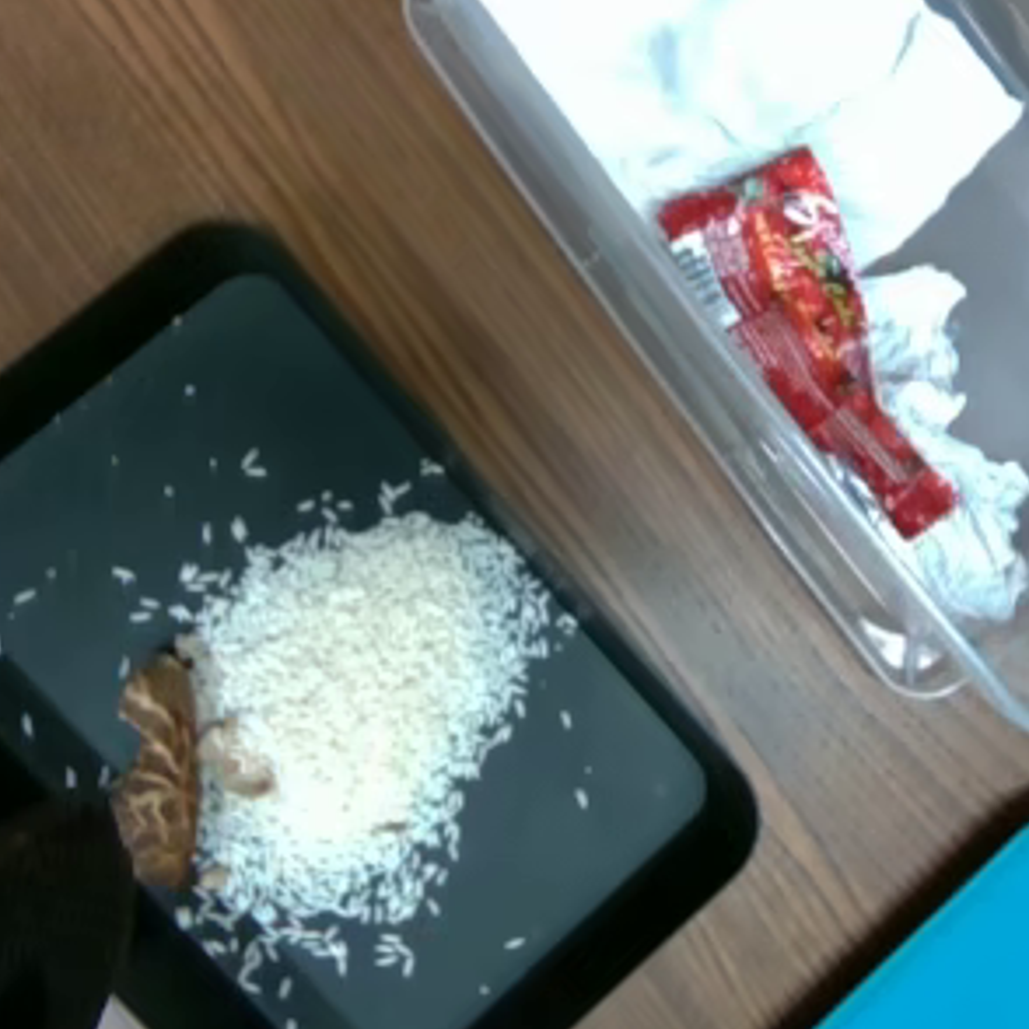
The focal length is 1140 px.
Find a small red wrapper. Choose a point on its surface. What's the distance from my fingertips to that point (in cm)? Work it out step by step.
Where the fingertips would meet: at (666, 858), depth ≈ 9.5 cm
Small red wrapper: at (761, 246), depth ≈ 38.1 cm
Forward = object depth - fingertip depth = 38.1 - 9.5 = 28.6 cm
Right of the fingertips ≈ 2.9 cm
Down from the fingertips ≈ -10.4 cm
Distance = √(forward² + right² + down²) = √(28.6² + 2.9² + (-10.4)²) = 30.6 cm
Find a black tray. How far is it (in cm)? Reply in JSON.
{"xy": [208, 365], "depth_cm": 38.1}
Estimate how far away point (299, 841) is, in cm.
38.1
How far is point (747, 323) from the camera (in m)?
0.381
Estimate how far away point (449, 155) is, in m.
0.400
